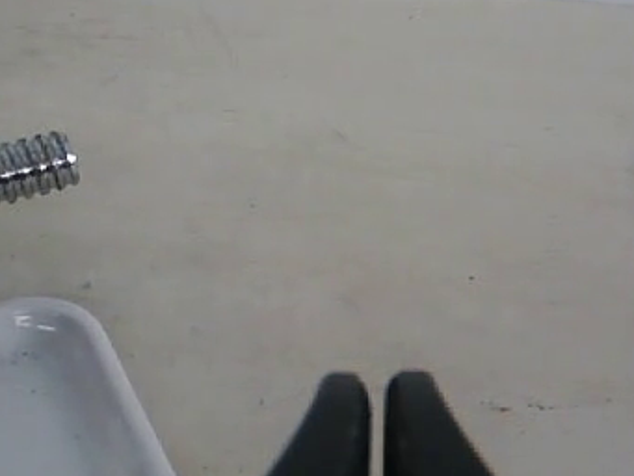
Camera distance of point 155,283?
Depth: 0.399 m.
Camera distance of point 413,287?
Depth: 0.404 m.
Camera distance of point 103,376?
Depth: 0.354 m.
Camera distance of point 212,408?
Depth: 0.348 m.
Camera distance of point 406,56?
Depth: 0.575 m.
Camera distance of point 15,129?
Depth: 0.487 m.
